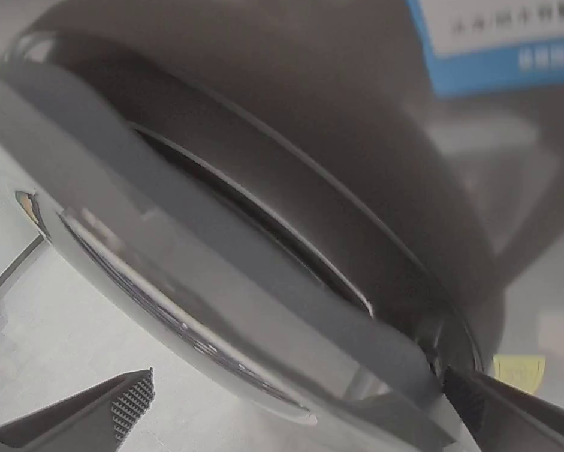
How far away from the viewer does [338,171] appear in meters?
0.072

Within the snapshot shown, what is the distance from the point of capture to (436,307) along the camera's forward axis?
0.283ft

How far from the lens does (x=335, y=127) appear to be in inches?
2.43

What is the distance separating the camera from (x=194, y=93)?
0.076 meters

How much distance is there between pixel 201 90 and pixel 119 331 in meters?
1.265

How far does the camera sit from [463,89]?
43 millimetres

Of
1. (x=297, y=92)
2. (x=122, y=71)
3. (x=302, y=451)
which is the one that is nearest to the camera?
(x=297, y=92)

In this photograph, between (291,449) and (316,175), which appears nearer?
(316,175)

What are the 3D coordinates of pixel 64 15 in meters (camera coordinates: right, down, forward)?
(-0.070, -0.066, 0.075)

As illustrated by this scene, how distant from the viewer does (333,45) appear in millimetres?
49

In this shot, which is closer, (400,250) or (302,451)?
(400,250)

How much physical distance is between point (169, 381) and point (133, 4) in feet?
3.183

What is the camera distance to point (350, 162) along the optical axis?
0.219 ft

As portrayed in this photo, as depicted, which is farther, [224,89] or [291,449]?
[291,449]

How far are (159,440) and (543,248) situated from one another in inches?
36.14

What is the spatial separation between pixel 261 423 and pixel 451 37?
2.454 feet

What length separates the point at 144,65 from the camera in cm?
7.7

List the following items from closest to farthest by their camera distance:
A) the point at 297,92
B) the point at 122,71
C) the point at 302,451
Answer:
1. the point at 297,92
2. the point at 122,71
3. the point at 302,451

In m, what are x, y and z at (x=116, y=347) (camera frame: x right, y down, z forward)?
(-0.607, 0.449, 1.031)

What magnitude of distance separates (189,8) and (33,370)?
5.669ft

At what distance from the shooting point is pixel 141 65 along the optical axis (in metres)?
0.077

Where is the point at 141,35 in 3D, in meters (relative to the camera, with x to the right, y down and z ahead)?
(-0.037, -0.049, 0.069)

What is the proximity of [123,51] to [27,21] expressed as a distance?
6.3 cm
